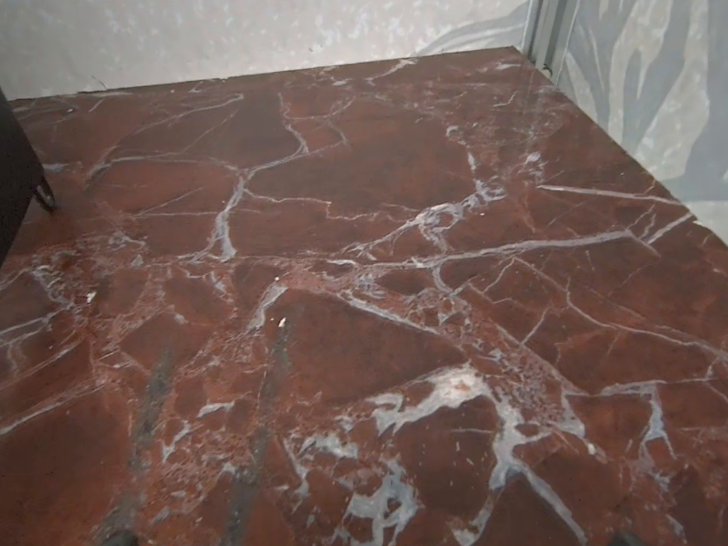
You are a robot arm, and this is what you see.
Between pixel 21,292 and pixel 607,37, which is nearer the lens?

Should be pixel 21,292.

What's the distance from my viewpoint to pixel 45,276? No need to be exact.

I'd say 25 cm.

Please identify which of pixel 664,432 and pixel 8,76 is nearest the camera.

That's pixel 664,432.

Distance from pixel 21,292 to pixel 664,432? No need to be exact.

Estimated: 31 cm.

